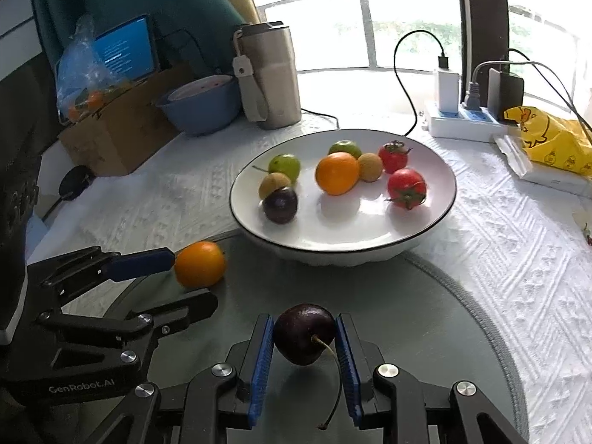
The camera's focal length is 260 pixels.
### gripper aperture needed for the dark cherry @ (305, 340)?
about 2.9 cm

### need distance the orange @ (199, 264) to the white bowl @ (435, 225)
about 14.7 cm

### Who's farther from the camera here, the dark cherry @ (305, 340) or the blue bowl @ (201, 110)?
the blue bowl

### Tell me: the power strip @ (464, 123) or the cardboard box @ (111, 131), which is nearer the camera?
the power strip

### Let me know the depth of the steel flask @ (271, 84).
about 30.2 cm

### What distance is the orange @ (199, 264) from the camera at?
about 16.0 cm

